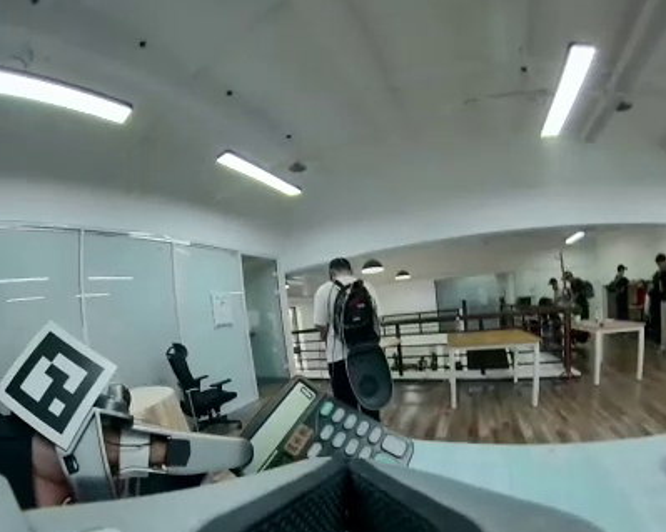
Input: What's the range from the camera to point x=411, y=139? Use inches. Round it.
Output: 146 in
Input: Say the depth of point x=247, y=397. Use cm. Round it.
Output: 343 cm
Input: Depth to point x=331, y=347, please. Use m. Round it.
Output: 1.74 m
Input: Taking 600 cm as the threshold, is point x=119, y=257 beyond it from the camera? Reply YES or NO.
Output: NO
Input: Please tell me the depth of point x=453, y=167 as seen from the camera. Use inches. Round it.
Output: 148 in
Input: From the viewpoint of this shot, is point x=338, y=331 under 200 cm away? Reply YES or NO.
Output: YES
